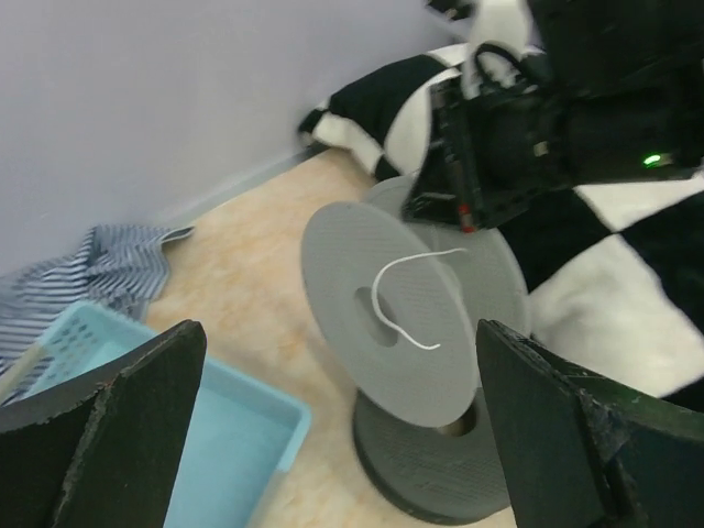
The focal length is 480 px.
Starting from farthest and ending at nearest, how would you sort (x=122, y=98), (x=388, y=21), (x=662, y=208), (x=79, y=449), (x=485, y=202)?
(x=388, y=21) > (x=122, y=98) > (x=662, y=208) > (x=485, y=202) > (x=79, y=449)

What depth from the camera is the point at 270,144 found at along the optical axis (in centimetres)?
76.9

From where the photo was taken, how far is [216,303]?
622mm

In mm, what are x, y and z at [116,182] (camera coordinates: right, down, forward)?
(-313, -108, 617)

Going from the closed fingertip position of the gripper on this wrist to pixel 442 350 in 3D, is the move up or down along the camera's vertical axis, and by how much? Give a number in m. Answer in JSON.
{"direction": "down", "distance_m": 0.042}

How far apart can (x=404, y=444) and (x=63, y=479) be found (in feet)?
1.427

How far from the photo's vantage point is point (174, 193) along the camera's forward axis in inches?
27.47

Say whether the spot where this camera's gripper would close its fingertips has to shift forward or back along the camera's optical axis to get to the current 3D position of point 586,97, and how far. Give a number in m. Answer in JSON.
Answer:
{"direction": "forward", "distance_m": 0.086}

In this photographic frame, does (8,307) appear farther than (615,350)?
Yes

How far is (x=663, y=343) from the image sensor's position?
0.437 m

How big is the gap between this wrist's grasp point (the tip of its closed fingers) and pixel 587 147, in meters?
0.179

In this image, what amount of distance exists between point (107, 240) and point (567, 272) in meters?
0.570

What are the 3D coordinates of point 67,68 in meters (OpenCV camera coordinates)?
(-0.302, -0.207, 0.490)

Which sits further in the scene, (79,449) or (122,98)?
(122,98)

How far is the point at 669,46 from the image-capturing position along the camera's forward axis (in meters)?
0.203

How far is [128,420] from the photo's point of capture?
9.1 centimetres

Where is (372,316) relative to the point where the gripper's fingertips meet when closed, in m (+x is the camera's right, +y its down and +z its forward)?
(0.021, 0.024, 0.248)

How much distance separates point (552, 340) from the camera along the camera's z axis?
1.655 ft

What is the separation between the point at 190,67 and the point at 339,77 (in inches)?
10.63

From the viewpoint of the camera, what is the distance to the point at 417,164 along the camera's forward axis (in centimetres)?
63.4

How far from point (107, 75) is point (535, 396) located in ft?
1.898

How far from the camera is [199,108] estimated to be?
63.4 centimetres

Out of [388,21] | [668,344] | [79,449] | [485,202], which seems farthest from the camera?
[388,21]

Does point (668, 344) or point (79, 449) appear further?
point (668, 344)

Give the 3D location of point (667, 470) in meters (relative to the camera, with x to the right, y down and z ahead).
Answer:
(0.040, 0.027, 0.062)

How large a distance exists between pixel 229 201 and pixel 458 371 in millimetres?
502

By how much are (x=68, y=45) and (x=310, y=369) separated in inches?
17.29
